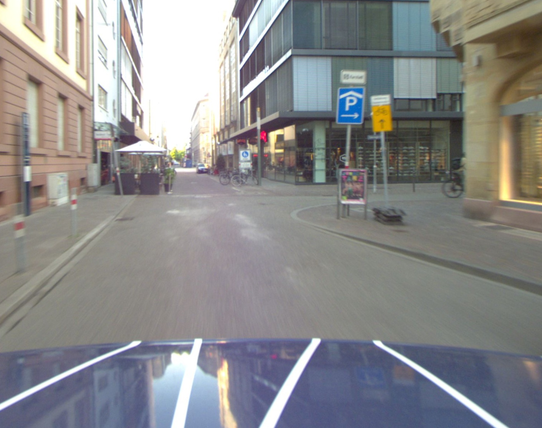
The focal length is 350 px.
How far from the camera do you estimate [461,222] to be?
31.6 feet

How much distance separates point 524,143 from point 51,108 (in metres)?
13.1

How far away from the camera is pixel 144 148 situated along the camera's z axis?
57.8 feet

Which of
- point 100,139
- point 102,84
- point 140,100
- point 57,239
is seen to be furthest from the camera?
point 140,100

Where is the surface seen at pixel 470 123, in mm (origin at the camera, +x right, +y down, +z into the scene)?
(4500, -2209, 9151)

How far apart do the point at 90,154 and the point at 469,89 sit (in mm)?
15366

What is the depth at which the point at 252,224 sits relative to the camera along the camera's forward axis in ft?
29.7

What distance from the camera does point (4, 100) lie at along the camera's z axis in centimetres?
729

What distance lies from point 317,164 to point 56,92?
48.4ft

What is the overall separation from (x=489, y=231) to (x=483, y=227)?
364 millimetres

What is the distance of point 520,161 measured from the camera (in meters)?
8.77

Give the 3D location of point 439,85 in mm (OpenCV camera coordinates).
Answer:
(9437, -7648, 22016)

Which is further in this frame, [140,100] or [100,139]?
[140,100]

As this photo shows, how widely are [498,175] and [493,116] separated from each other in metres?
1.31

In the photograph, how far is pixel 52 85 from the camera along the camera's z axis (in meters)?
10.4

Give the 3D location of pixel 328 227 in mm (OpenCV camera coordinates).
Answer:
(1199, 249, 8750)

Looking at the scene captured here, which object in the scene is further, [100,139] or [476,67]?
[100,139]

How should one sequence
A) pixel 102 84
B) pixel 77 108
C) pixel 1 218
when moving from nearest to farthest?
pixel 1 218, pixel 77 108, pixel 102 84

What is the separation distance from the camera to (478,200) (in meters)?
9.23

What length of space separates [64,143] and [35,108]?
287cm

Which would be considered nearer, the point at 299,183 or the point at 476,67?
the point at 476,67

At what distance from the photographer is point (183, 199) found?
14430mm

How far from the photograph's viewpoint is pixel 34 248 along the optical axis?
5957mm
